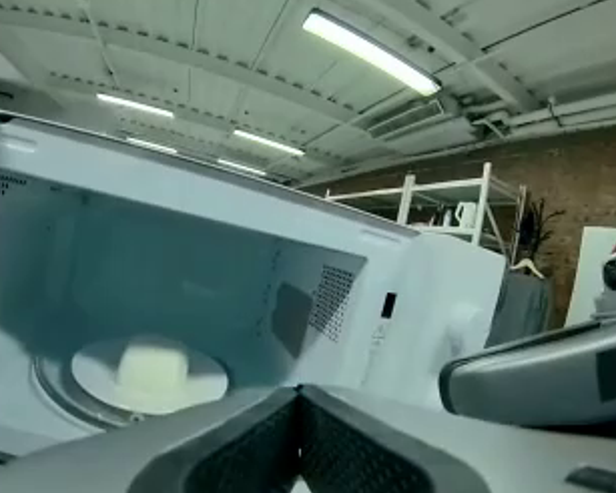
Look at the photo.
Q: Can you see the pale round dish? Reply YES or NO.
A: YES
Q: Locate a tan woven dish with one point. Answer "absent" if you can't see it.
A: absent
